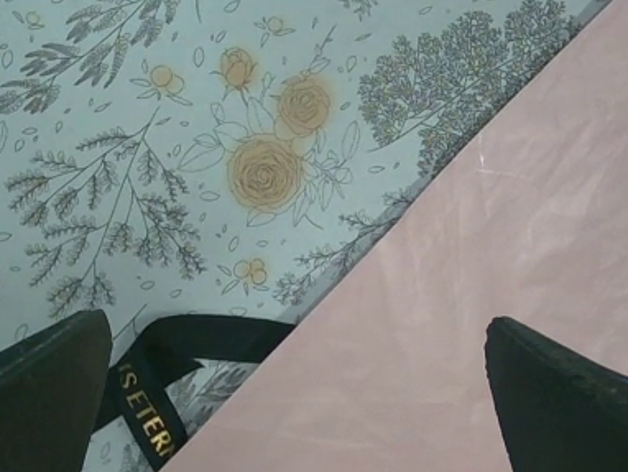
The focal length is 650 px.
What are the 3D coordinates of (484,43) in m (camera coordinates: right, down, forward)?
(0.092, -0.103, 0.351)

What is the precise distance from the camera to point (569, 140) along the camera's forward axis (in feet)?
1.17

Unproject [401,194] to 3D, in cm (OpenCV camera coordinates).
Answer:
(4.8, -2.2, 35.2)

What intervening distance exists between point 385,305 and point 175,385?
0.394 feet

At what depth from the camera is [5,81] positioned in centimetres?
31.5

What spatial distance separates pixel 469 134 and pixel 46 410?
11.34 inches

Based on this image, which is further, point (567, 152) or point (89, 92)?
point (567, 152)

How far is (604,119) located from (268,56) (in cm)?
18.7

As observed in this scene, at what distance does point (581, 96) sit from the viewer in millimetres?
354

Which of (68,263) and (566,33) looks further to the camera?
(566,33)

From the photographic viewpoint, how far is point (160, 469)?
1.070 ft

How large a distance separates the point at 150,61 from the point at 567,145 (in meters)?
0.23

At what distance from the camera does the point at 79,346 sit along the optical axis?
5.13 inches

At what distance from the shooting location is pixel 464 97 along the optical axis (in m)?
0.35

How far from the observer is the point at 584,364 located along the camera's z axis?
11.1 cm

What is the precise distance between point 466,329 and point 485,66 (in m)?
0.14

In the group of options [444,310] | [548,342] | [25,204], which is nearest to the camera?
[548,342]

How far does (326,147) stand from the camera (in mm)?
342

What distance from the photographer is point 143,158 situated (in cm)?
32.9

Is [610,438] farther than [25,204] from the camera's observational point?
No

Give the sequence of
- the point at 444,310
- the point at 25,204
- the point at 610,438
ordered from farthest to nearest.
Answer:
the point at 444,310 → the point at 25,204 → the point at 610,438

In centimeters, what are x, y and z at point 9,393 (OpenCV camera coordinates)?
(-4.8, 2.5, 9.8)

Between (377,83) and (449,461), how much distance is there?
21.4 cm
